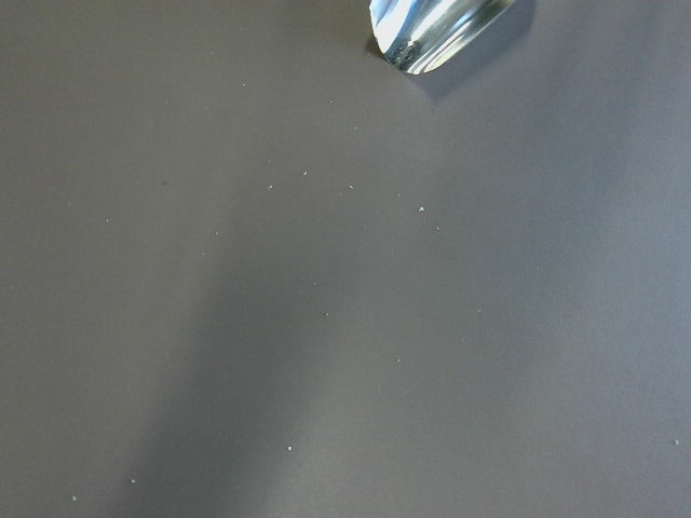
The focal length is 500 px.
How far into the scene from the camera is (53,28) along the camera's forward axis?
387mm

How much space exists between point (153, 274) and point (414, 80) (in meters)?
0.24

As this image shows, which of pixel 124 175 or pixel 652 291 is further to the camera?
pixel 124 175

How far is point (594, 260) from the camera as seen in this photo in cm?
34.1

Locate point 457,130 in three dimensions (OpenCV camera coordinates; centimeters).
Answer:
(7.9, -9.1, 35.7)

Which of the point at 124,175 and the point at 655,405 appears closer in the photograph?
the point at 655,405

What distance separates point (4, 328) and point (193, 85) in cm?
22.8

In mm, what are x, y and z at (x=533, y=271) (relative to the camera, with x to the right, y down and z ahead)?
(129, 10, 343)

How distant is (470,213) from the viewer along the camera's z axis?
1.149ft

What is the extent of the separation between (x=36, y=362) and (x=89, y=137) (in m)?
0.17

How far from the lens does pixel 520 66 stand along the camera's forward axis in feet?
1.17

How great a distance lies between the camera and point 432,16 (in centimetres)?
34.5

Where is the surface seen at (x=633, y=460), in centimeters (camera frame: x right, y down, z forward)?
(18.8, 13.3, 32.7)

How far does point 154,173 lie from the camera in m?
0.37

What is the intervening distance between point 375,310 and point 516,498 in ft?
0.51

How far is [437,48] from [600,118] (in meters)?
0.12

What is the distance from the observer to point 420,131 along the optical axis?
35.8cm

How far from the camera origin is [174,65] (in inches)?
14.86

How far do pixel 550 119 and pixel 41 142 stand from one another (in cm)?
37.7

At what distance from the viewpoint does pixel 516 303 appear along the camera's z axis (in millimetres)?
342

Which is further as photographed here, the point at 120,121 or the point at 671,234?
the point at 120,121
